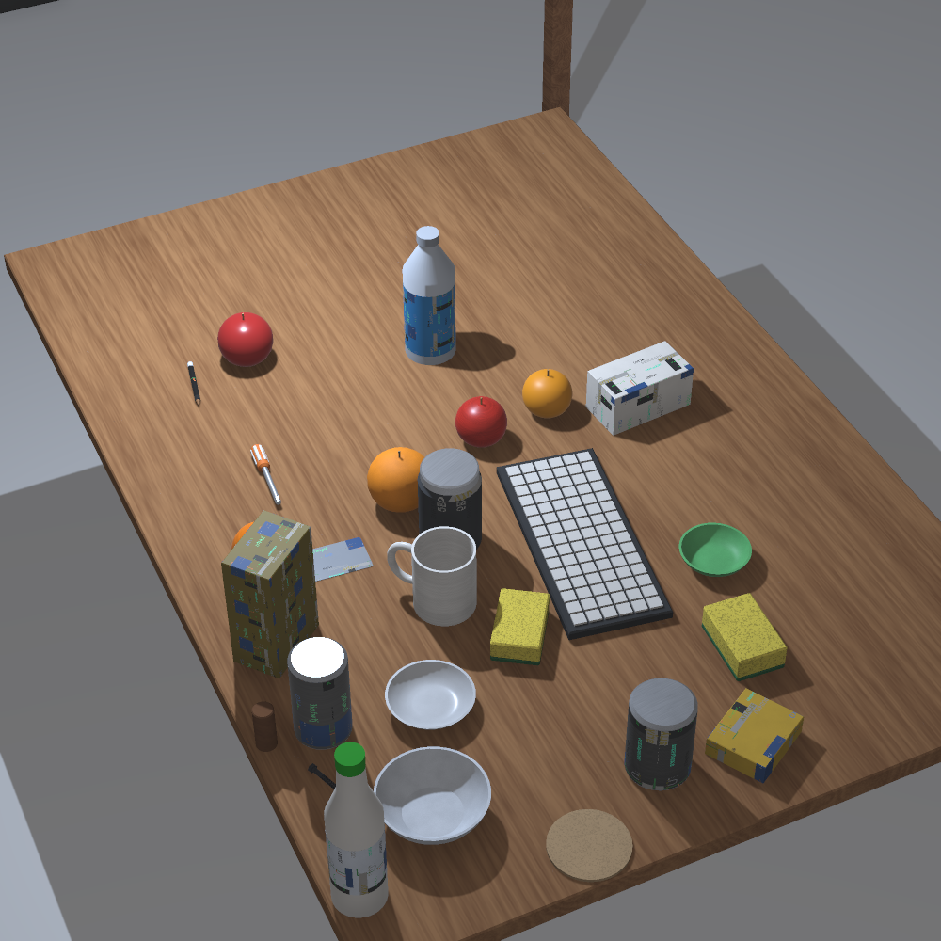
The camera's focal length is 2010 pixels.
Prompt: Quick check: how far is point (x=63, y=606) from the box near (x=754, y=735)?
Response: Approximately 1.54 m

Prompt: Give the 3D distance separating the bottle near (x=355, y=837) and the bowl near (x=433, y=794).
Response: Approximately 0.22 m

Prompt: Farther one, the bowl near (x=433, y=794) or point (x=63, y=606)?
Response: Point (x=63, y=606)

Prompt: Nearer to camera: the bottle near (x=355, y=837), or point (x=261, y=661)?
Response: The bottle near (x=355, y=837)

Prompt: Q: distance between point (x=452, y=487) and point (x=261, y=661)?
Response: Approximately 0.30 m

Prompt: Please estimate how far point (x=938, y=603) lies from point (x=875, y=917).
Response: Approximately 0.72 m

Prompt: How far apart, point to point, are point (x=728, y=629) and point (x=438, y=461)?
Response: Approximately 0.40 m

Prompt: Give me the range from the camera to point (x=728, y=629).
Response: Approximately 2.33 m

